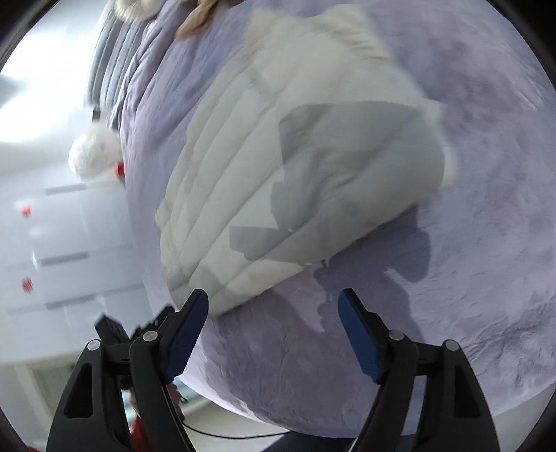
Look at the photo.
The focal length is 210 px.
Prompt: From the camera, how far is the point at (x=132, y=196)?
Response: 85.4 cm

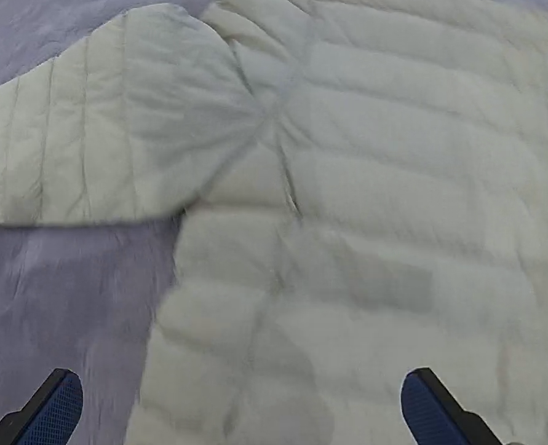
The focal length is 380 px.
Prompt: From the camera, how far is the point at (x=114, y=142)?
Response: 24.9 cm

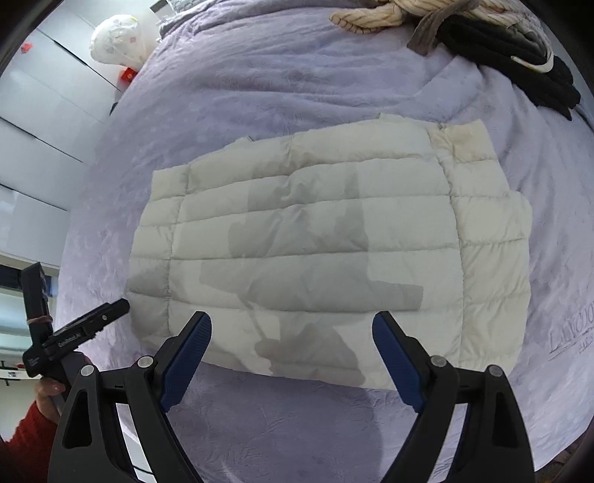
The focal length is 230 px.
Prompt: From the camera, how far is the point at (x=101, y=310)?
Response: 20.6 cm

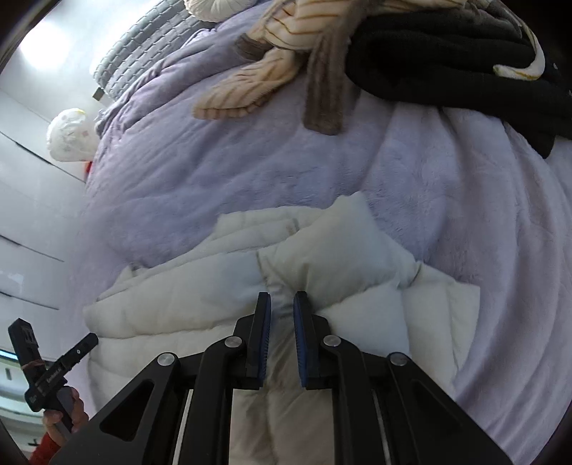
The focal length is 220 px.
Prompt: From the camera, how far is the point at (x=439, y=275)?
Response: 11.2 cm

